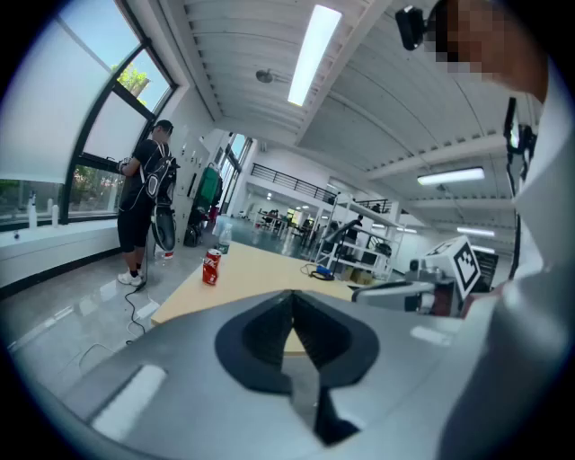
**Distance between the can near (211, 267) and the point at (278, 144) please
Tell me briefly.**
2.86 meters or so.

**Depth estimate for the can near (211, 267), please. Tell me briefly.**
About 0.44 meters from the camera.

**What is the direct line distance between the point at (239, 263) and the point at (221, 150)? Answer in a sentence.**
They're about 3.64 meters apart.

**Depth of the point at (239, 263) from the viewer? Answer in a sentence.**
Its depth is about 0.76 meters.

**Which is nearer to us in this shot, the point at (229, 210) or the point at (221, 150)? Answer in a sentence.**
The point at (221, 150) is closer to the camera.

